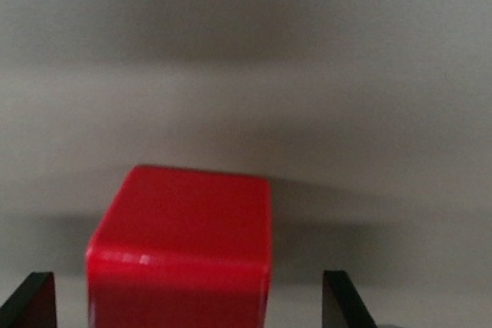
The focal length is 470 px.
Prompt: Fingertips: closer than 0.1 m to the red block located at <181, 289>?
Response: yes

